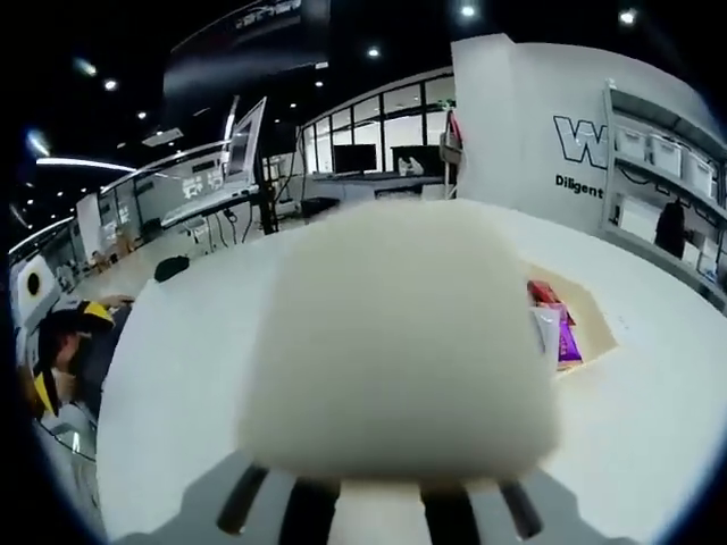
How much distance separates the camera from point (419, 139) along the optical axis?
3.148 m

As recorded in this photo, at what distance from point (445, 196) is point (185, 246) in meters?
3.778

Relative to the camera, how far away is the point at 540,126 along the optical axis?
4.979 feet

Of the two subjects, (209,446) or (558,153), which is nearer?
(209,446)

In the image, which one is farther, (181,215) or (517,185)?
(517,185)

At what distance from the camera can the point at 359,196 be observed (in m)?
2.111

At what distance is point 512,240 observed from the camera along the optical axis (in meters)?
0.473

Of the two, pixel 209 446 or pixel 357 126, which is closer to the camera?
pixel 209 446

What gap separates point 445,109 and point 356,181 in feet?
6.521

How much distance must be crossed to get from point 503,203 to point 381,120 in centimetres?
284.5

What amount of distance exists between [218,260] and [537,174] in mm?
2567

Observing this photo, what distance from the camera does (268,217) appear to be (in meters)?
0.694

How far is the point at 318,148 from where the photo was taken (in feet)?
17.083

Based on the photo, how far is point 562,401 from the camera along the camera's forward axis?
0.441 feet

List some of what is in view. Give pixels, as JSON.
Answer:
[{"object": "tray", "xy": [599, 329]}]

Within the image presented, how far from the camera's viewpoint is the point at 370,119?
3.703 meters

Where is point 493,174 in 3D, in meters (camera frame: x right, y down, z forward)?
(1.169, -1.133, 2.011)

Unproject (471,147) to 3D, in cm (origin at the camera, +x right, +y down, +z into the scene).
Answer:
(97.7, -144.3, 202.3)
